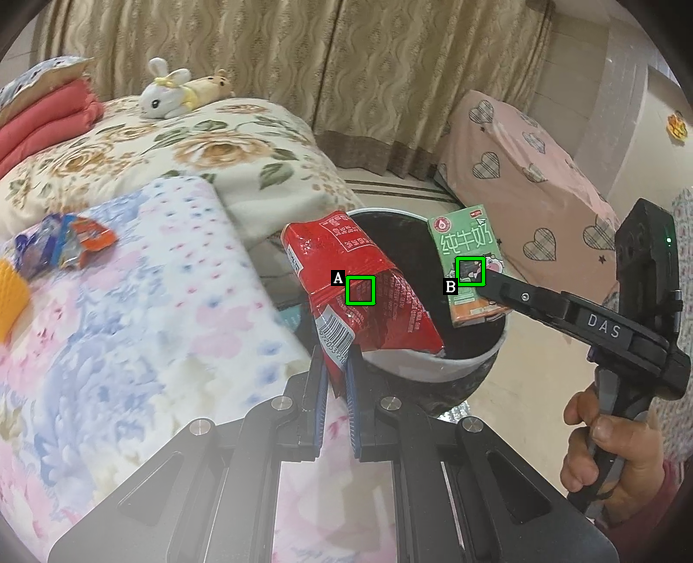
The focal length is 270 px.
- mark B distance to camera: 16.8 cm
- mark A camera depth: 10.6 cm
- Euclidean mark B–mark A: 10.5 cm
